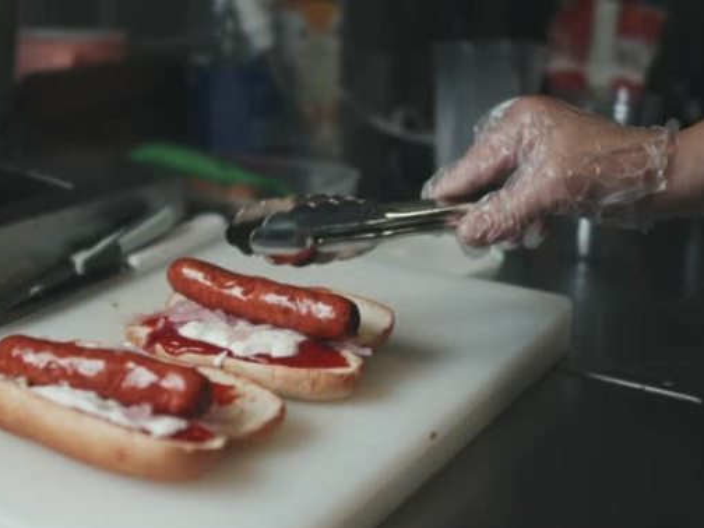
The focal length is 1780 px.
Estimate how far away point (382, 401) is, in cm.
99.0
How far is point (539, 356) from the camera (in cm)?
107.4
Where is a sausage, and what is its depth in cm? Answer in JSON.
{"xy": [106, 375], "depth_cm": 90.7}
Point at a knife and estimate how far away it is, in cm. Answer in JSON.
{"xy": [78, 271], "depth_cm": 115.0}
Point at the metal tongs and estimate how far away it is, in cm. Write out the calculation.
Position in the image: (333, 225)
Opposite edges: (226, 236), (464, 214)
Apparent span = √((464 - 226)² + (236 - 214)²) = 239 px
Actual span ≈ 13.5 cm
Distance from the camera = focal length × actual span / apparent span = 1780 × 13.5 / 239 = 100.5 cm
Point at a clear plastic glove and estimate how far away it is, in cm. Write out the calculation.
Position in the image: (553, 169)
Opposite edges: (422, 192), (673, 152)
Apparent span = √((673 - 422)² + (192 - 152)²) = 254 px
Actual span ≈ 14.3 cm
Distance from the camera = focal length × actual span / apparent span = 1780 × 14.3 / 254 = 100.2 cm
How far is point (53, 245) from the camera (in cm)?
117.5
